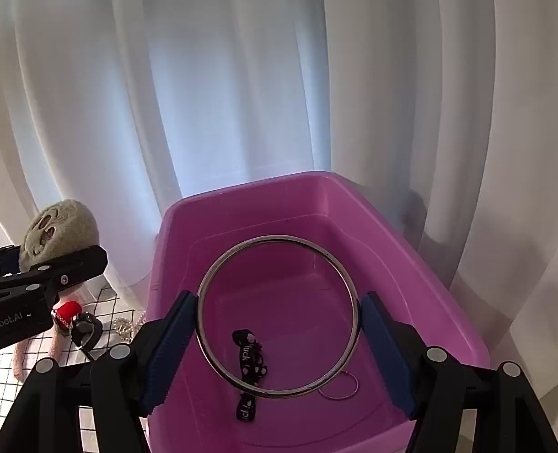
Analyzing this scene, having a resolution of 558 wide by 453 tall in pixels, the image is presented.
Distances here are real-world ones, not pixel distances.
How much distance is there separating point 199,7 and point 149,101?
152 millimetres

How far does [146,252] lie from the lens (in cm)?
43.0

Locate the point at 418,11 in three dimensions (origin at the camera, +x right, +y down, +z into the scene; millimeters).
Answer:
(173, -267, 241)

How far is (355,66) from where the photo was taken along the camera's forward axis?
11.46 inches

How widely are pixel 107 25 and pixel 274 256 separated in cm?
44.3

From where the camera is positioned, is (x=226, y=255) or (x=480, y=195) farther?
(x=480, y=195)

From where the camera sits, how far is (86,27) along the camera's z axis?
236mm

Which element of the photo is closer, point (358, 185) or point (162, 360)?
point (162, 360)

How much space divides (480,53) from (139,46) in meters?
0.356

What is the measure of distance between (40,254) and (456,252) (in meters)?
0.377

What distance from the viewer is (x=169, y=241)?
0.314 meters

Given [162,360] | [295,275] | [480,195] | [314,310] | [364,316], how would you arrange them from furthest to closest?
[295,275], [314,310], [480,195], [364,316], [162,360]

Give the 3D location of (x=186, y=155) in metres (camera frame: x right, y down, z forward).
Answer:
(-0.140, -0.108, 0.406)

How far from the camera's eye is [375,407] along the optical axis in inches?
11.35

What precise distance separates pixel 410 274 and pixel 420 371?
202 millimetres

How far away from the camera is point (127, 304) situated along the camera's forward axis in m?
0.445

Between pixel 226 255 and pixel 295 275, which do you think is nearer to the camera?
pixel 226 255

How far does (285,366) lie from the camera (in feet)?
1.165

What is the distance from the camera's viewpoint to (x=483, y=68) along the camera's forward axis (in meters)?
0.166

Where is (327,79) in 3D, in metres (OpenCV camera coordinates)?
(0.070, -0.210, 0.360)

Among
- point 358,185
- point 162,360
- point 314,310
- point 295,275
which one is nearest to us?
point 162,360

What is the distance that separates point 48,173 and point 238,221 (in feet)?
1.171

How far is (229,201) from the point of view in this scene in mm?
393
